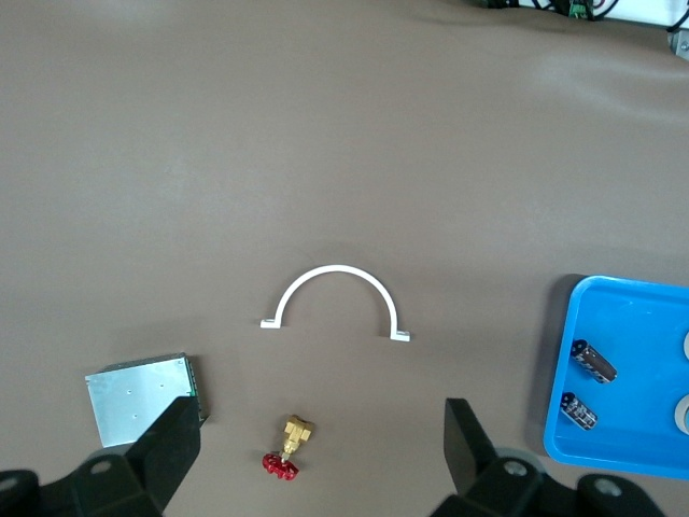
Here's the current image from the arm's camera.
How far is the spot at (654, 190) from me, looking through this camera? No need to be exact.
I'd say 58 cm.

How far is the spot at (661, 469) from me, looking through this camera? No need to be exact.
I'd say 57 cm.

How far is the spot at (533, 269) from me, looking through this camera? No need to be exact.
I'd say 58 cm.

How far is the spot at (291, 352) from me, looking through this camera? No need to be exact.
I'd say 58 cm.

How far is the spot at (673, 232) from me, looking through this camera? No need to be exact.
I'd say 58 cm.

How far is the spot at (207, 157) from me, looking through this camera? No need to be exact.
I'd say 55 cm.

